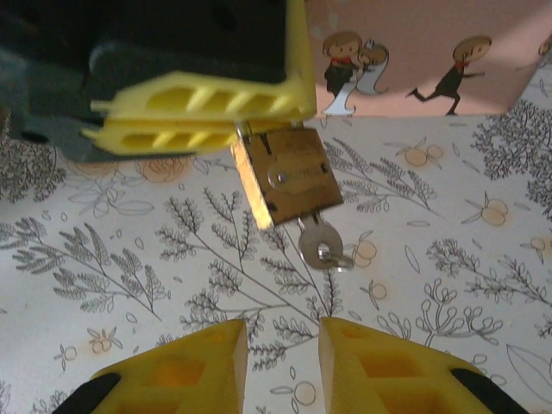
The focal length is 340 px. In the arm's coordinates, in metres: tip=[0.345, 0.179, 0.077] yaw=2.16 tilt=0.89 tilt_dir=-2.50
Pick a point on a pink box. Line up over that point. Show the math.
Pink box: at (414, 60)
Where the gripper would land: (290, 347)
Error right in the picture: about 0.053 m
Error up in the picture: about 0.095 m
Picture right, in the arm's axes = (cos(yaw), sin(yaw)) = (cos(2.16), sin(2.16)) = (-0.556, 0.831)
Picture up, in the arm's axes = (-sin(yaw), cos(yaw)) = (-0.831, -0.556)
Move = error right * picture right + error up * picture up = 0.053 * (-0.556, 0.831) + 0.095 * (-0.831, -0.556) = (-0.108, -0.009) m
New position = tip + move = (0.345, 0.179) + (-0.108, -0.009) = (0.237, 0.170) m
Distance to move = sqrt((-0.108)^2 + (-0.009)^2) = 0.108 m
Lined up before moving (within 0.02 m)? 0.108 >= 0.02, so no
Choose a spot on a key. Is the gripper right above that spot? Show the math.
Key: at (321, 246)
Where the gripper would land: (290, 347)
Error right in the picture: about 0.012 m
Error up in the picture: about 0.023 m
Picture right, in the arm's axes = (cos(yaw), sin(yaw)) = (cos(2.16), sin(2.16)) = (-0.556, 0.831)
Picture up, in the arm's axes = (-sin(yaw), cos(yaw)) = (-0.831, -0.556)
Move = error right * picture right + error up * picture up = 0.012 * (-0.556, 0.831) + 0.023 * (-0.831, -0.556) = (-0.026, -0.003) m
New position = tip + move = (0.345, 0.179) + (-0.026, -0.003) = (0.319, 0.176) m
Distance to move = sqrt((-0.026)^2 + (-0.003)^2) = 0.026 m
Lined up (within 0.02 m)? 0.026 >= 0.02, so no
